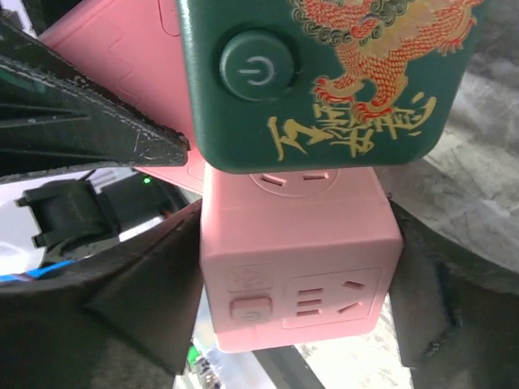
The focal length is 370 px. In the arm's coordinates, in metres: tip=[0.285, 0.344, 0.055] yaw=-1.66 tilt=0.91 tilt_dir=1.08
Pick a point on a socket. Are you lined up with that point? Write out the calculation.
Socket: at (300, 254)
Spot straight below the gripper: (364, 170)
Error right in the picture: about 0.037 m (measured parallel to the ground, though from here the point appears left of the landing spot)
Error up in the picture: about 0.018 m (measured parallel to the ground, though from here the point appears below the landing spot)
Picture right, in the arm's axes = (cos(yaw), sin(yaw)) = (cos(-1.66), sin(-1.66)) = (-0.089, -0.996)
Picture up, in the arm's axes = (-sin(yaw), cos(yaw)) = (0.996, -0.089)
Move = error right * picture right + error up * picture up = 0.037 * (-0.089, -0.996) + 0.018 * (0.996, -0.089) = (0.015, -0.038) m
Target = tip + move = (0.285, 0.344) + (0.015, -0.038) = (0.300, 0.306) m
Distance to move = sqrt(0.015^2 + (-0.038)^2) = 0.041 m
Lined up (within 0.02 m)? 0.041 >= 0.02, so no
